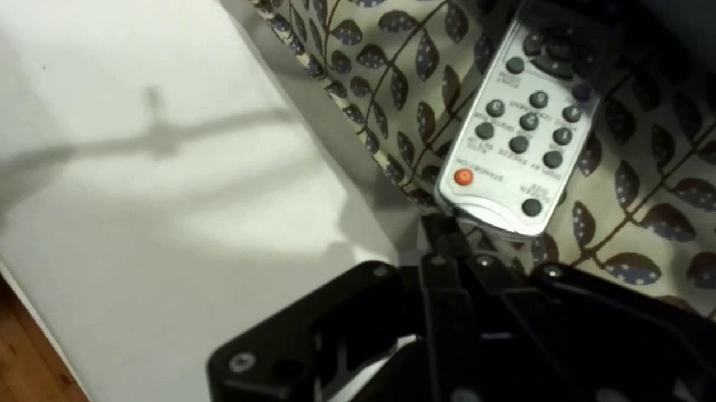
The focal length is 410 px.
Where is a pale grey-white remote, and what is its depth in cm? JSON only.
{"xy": [517, 128], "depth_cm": 16.3}
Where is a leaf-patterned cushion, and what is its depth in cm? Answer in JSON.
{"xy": [632, 184], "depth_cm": 17.0}
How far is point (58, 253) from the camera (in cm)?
27.7
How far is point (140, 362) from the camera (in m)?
0.264
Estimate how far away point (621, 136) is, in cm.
17.4
